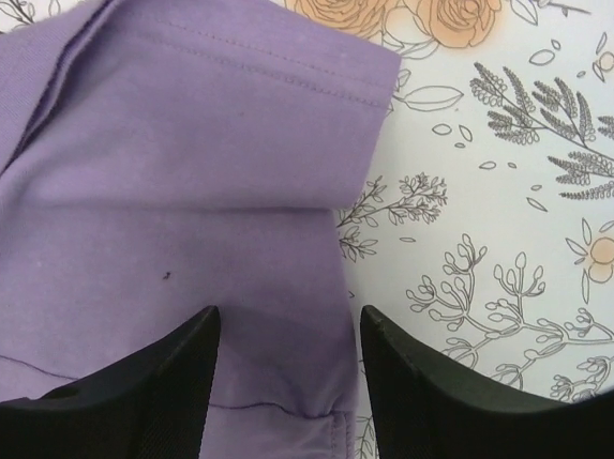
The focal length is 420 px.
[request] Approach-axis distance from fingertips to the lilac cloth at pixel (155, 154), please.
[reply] ~3.0 centimeters.
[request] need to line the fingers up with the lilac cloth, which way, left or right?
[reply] Left.
